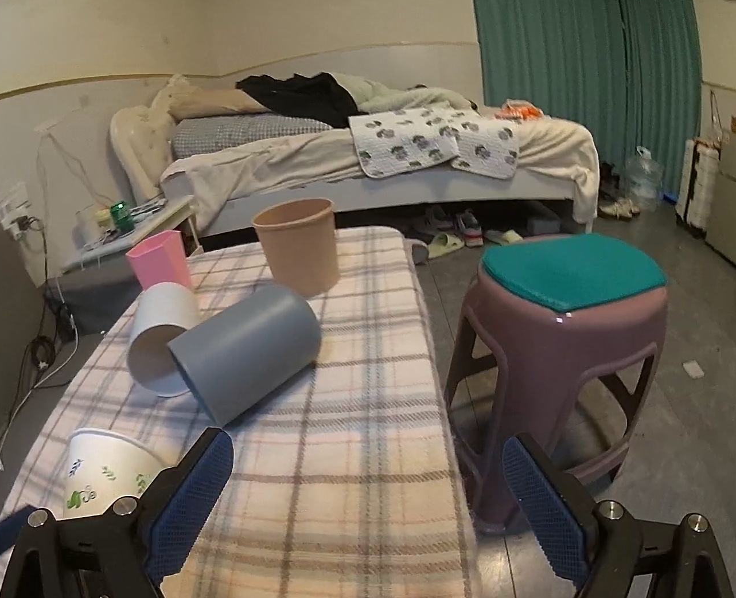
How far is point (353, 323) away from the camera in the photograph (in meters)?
0.324

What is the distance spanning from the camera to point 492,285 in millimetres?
452

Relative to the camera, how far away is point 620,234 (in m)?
1.646

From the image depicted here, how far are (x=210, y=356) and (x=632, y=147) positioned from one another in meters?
3.901

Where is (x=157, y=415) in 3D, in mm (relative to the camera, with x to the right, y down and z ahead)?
(-176, 93, 246)

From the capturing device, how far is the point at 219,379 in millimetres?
204

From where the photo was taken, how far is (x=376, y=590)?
0.128 m

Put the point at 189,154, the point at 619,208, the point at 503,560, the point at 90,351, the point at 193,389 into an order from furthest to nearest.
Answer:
the point at 619,208, the point at 189,154, the point at 90,351, the point at 503,560, the point at 193,389

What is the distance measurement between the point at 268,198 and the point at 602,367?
1.337 meters

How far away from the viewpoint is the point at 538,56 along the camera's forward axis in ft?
7.404

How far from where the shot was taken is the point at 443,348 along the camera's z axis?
3.392 ft

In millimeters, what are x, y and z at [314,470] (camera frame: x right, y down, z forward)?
(-33, 103, 195)

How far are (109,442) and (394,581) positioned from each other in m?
0.171

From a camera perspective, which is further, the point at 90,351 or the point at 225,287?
the point at 90,351

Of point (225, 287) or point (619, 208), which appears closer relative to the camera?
point (225, 287)

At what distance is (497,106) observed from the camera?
2532mm

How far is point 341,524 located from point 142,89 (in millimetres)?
2119

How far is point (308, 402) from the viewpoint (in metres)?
0.245

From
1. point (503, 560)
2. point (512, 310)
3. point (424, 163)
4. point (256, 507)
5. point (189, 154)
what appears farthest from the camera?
point (189, 154)

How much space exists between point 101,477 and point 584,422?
0.937 metres

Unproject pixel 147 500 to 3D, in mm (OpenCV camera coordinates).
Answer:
(-54, 47, 63)

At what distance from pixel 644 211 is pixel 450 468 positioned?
2764 millimetres

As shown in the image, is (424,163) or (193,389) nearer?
(193,389)
